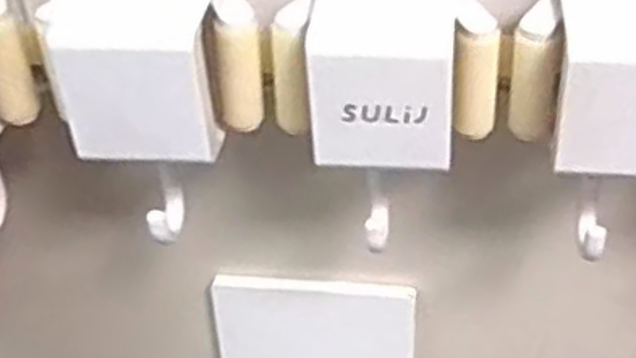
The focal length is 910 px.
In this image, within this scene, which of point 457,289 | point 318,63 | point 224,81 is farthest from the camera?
point 457,289

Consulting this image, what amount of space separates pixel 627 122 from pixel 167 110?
0.419 ft

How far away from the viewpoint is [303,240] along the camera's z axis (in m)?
0.38

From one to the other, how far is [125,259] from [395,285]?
11.6cm

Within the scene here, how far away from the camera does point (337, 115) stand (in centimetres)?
25.2

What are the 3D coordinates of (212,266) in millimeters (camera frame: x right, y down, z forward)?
(-44, 37, 392)

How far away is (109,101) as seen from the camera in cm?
25.8

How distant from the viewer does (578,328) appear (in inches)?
15.18

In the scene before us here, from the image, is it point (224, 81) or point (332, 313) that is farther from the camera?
point (332, 313)

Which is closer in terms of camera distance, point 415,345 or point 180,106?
point 180,106

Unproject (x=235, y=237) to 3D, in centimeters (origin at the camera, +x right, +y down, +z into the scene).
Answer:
(-3.3, 2.4, 38.1)

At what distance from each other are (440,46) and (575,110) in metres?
0.04

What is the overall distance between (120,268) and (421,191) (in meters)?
0.14

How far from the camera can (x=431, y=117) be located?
0.25 metres

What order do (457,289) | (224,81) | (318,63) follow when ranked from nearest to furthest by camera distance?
(318,63) → (224,81) → (457,289)

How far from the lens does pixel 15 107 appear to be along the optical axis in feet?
0.94

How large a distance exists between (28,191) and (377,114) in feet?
0.57

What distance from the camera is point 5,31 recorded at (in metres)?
0.27

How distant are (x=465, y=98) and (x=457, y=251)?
115 mm

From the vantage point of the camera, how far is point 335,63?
0.24 m

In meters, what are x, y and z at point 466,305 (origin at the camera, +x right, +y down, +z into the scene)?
(0.063, 0.054, 0.382)

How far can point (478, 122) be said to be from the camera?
0.871 ft

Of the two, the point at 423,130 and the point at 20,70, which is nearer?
the point at 423,130
